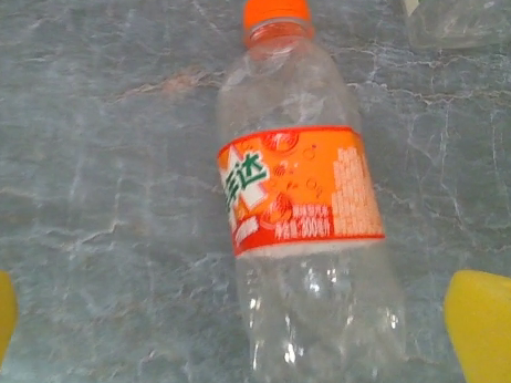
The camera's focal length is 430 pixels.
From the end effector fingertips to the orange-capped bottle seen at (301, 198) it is 6.0 centimetres.
